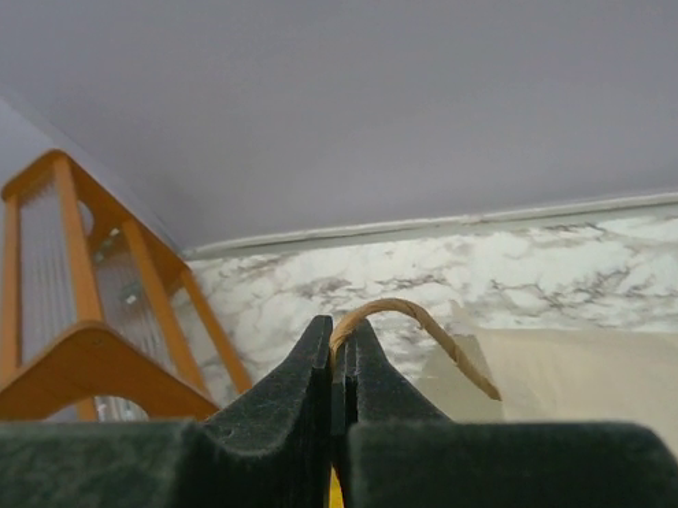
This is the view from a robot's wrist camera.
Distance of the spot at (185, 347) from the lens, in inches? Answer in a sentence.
The camera sees the spot at (185, 347) at a depth of 23.1 in.
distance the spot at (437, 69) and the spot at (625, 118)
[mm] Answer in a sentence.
In the real scene, the spot at (437, 69) and the spot at (625, 118) are separated by 202 mm, point to point.
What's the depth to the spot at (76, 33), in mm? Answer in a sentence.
The camera is separated from the spot at (76, 33) by 705 mm.
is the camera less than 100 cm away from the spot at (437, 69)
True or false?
True
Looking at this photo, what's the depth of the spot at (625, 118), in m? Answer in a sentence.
Relative to the camera, the spot at (625, 118) sits at a depth of 0.545 m.
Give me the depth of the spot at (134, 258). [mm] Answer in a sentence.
The estimated depth of the spot at (134, 258) from the camera is 773 mm.
